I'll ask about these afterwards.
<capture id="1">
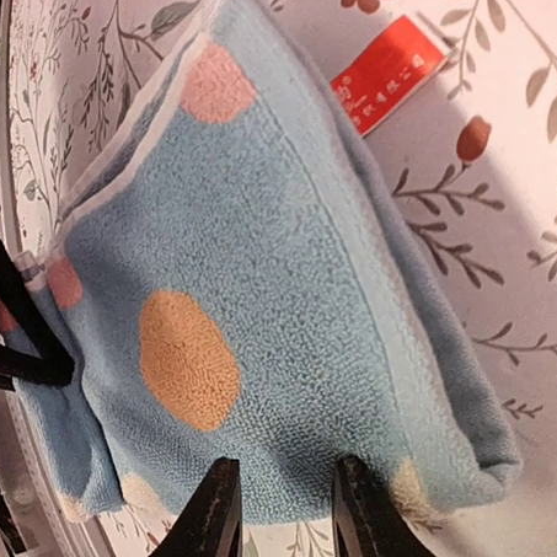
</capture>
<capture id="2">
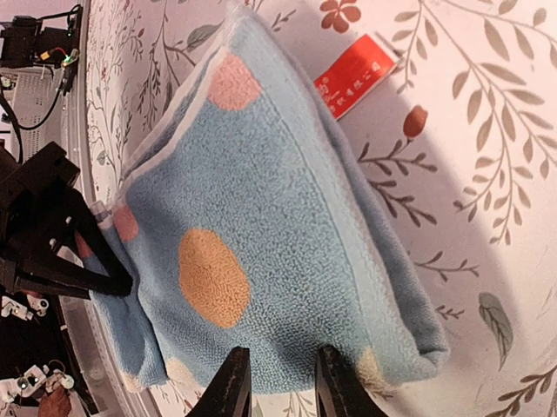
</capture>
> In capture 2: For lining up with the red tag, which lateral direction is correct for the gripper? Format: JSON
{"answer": "right"}
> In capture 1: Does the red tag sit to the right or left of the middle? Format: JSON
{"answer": "right"}
